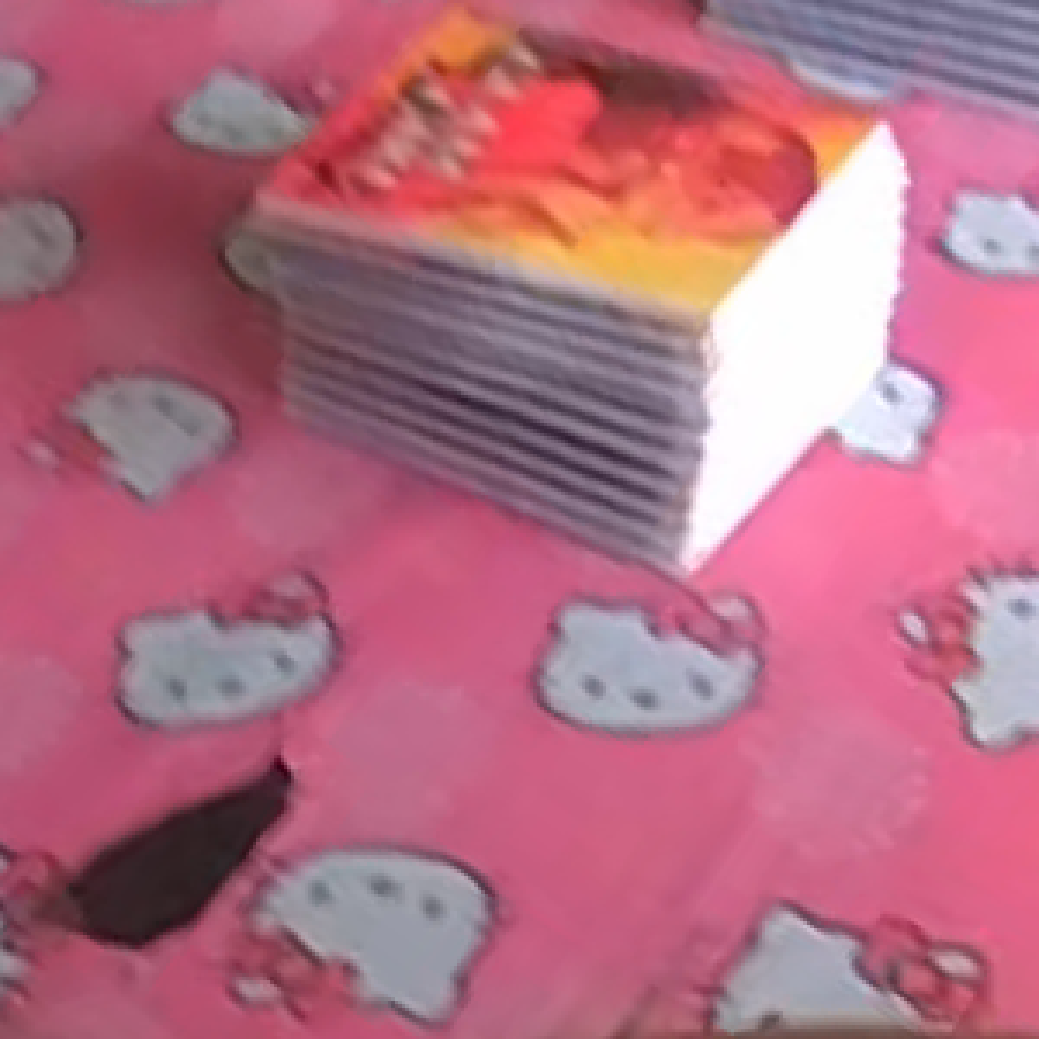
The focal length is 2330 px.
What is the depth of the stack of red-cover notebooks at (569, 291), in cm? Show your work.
Edges: (292, 149), (869, 388)
Actual size ≈ 24.6 cm
Size in pixels = √((869 - 292)² + (388 - 149)²) = 625 px
Distance from the camera = focal length · actual size / size in pixels = 2330 · 24.6 / 625 = 91.7 cm
